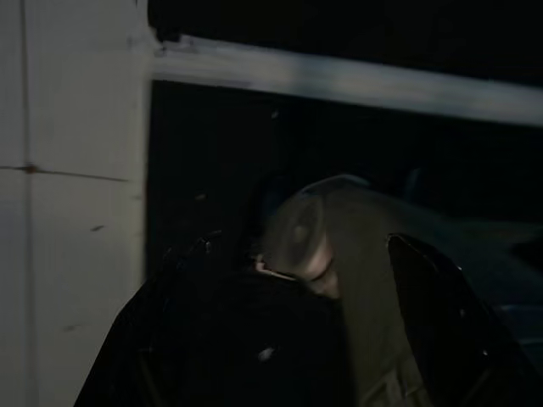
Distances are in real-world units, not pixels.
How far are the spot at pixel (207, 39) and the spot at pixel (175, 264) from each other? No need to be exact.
About 559 millimetres
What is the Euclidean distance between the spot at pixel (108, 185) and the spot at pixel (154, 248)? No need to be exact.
About 138 millimetres
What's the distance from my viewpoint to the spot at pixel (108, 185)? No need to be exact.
About 605 millimetres
